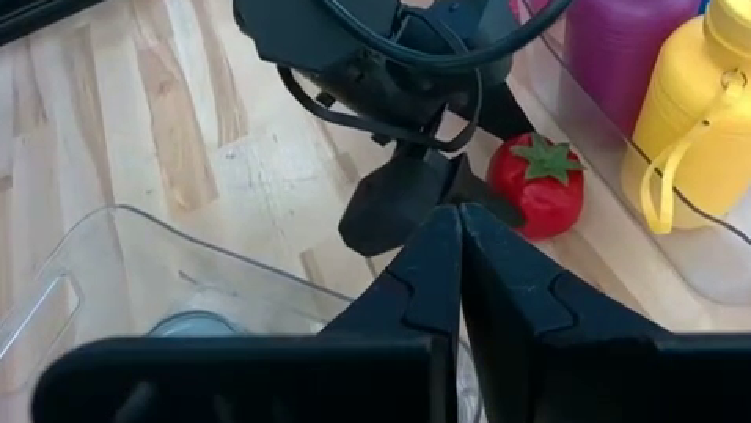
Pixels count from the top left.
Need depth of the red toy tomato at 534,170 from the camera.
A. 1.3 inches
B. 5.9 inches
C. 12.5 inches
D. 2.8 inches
C.
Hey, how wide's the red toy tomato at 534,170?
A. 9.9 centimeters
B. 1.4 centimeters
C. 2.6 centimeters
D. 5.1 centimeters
D.
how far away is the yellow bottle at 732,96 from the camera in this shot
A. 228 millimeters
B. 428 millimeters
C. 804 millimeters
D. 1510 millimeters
A.
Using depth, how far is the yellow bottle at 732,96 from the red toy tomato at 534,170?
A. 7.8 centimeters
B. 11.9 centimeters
B.
